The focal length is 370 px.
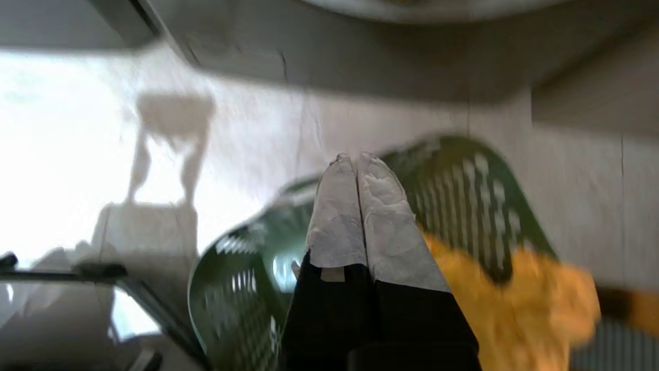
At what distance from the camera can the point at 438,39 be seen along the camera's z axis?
1.639ft

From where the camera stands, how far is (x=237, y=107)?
0.725 metres

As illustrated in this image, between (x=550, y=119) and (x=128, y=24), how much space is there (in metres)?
0.792

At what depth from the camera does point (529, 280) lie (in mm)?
415

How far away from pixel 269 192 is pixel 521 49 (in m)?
0.472

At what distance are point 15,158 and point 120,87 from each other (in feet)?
0.763

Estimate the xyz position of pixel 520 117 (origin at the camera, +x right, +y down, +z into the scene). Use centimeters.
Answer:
(39.5, -14.1, 76.9)

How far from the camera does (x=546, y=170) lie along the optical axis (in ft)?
2.516

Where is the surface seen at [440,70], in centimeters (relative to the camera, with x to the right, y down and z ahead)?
(17.5, -18.2, 58.6)

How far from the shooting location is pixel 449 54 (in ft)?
1.762

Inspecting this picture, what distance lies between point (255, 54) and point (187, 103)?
0.672 ft

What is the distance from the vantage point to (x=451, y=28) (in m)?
0.467

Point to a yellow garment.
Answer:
(528,311)

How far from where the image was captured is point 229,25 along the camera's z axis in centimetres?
52.3

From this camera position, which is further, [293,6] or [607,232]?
[607,232]

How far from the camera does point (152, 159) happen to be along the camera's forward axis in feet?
2.293

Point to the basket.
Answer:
(470, 192)

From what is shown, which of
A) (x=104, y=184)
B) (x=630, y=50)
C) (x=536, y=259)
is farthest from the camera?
(x=104, y=184)

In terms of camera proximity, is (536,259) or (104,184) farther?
(104,184)
